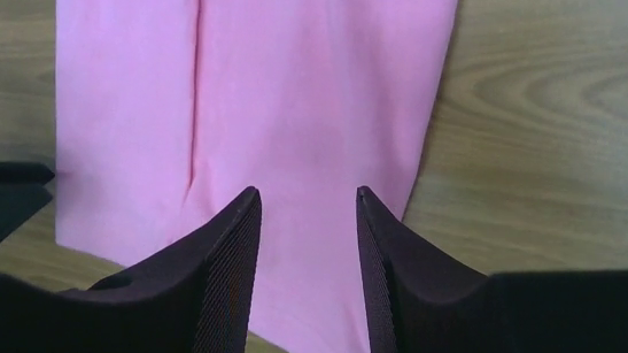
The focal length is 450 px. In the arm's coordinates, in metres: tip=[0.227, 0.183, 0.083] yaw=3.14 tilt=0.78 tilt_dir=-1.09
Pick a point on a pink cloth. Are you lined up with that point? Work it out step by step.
Pink cloth: pixel (256, 9)
Spot straight below the gripper: (373, 154)
Error right in the image ≈ -0.058 m
Error up in the image ≈ 0.068 m
Image right, in the arm's axes = (cos(yaw), sin(yaw)) = (cos(3.14), sin(3.14)) = (-1.000, 0.002)
Image up, in the arm's axes = (-sin(yaw), cos(yaw)) = (-0.002, -1.000)
Move = error right · image right + error up · image up = -0.058 · (-1.000, 0.002) + 0.068 · (-0.002, -1.000) = (0.058, -0.068) m
Goal = tip + move = (0.227, 0.183) + (0.058, -0.068) = (0.285, 0.115) m
Distance to move = √(0.058² + (-0.068)²) = 0.089 m
Lined up (within 0.02 m)? 0.089 ≥ 0.02, so no
